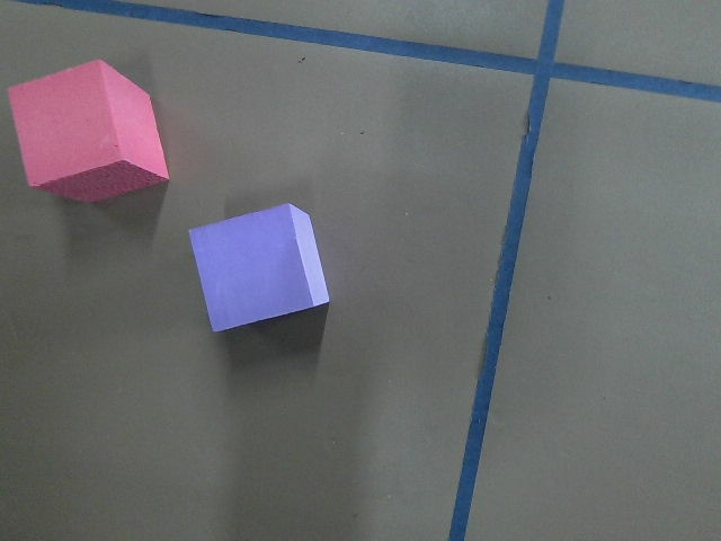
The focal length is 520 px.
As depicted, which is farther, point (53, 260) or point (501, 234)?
point (53, 260)

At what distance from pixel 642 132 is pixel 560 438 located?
0.671 feet

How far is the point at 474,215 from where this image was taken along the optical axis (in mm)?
341

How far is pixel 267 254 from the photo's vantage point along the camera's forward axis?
28.7 cm

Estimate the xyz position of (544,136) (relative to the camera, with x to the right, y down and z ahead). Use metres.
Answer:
(0.120, -0.086, 0.339)

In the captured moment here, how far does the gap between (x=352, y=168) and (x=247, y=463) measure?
0.211 meters

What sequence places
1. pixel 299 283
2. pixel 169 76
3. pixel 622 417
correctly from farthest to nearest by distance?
1. pixel 169 76
2. pixel 622 417
3. pixel 299 283

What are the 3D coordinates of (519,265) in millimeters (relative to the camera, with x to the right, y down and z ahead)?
(104, -2, 339)

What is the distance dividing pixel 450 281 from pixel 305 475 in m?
0.161

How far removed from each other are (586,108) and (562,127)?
19 mm

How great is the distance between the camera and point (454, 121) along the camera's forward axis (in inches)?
13.51

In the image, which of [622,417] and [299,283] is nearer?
[299,283]

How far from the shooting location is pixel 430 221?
1.126ft

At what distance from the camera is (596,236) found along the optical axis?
0.335 metres

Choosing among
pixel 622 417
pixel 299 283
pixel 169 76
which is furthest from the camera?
pixel 169 76

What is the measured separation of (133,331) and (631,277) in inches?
13.11

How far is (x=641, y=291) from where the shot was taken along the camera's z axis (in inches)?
13.09

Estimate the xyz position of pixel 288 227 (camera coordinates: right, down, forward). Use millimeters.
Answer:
(-40, -23, 286)

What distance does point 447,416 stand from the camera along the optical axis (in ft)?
1.118

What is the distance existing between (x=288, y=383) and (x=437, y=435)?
4.10 inches

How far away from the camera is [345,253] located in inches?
13.68

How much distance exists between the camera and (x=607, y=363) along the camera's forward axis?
0.333 m

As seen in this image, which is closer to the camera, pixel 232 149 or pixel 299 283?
pixel 299 283
